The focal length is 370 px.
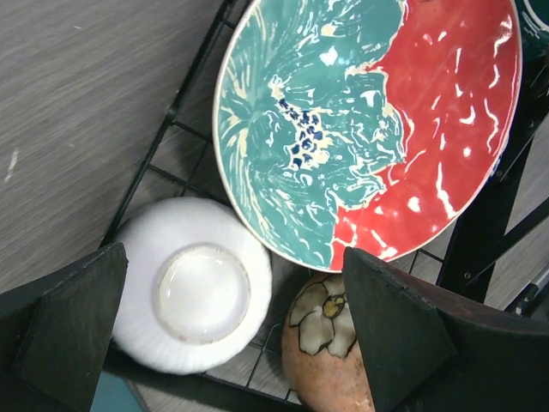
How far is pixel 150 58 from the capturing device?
0.924ft

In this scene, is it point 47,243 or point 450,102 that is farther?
point 450,102

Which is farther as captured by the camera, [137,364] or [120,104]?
[120,104]

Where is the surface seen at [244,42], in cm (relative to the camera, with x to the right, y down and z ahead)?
(-1.6, -8.8, 19.9)

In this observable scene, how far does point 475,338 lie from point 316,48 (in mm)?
205

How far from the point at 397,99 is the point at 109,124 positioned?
0.685 ft

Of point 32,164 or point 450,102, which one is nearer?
point 32,164

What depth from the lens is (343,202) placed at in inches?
10.71

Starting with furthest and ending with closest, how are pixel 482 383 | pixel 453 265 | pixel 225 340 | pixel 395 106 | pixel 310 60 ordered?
pixel 453 265 > pixel 395 106 > pixel 310 60 > pixel 225 340 > pixel 482 383

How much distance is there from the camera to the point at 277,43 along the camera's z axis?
218mm

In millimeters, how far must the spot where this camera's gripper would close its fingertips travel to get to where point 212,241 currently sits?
61

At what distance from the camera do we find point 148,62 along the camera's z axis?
0.281 meters

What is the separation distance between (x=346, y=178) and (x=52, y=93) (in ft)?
0.724

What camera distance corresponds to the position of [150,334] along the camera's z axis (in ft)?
0.645

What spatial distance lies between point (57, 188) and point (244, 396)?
0.201 m

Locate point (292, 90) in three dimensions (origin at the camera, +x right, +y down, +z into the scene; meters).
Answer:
(0.011, -0.073, 0.237)

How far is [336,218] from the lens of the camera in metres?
0.271

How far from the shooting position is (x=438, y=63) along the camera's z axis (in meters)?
0.260

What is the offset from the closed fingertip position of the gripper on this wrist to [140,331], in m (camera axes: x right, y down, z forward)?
(-0.057, 0.051, 0.049)

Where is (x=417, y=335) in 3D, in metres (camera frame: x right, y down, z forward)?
(0.033, 0.030, 0.090)

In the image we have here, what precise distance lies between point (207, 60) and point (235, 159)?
11.3 cm

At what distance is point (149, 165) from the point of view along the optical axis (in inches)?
10.77

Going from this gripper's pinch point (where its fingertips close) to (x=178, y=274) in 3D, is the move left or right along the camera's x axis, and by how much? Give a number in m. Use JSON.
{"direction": "left", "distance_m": 0.034}

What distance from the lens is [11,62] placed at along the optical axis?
0.799ft

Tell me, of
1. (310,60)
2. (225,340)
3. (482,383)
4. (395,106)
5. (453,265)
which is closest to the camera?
(482,383)

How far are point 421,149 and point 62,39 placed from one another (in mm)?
274

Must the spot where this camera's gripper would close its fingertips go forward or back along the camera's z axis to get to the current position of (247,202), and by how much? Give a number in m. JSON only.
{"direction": "forward", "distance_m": 0.072}
